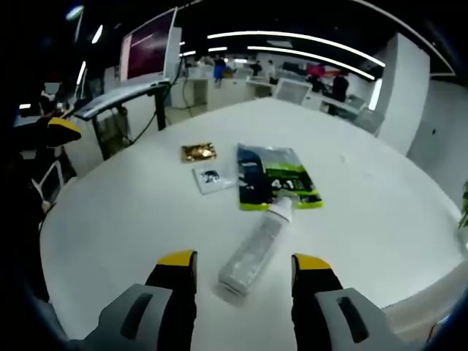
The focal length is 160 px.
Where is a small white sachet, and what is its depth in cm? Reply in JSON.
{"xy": [212, 178], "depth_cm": 22.0}
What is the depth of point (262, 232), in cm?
13.1
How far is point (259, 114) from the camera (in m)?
0.506
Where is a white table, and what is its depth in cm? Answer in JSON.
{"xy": [125, 234], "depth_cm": 13.3}
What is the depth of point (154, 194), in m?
0.186
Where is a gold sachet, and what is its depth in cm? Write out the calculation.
Pixel: (198, 152)
Endpoints: (181, 154), (214, 150)
Size in pixels = √((214 - 181)² + (154 - 150)²) = 33 px
Actual size ≈ 6.1 cm
Distance from the camera = focal length · actual size / size in pixels = 160 · 6.1 / 33 = 29.6 cm
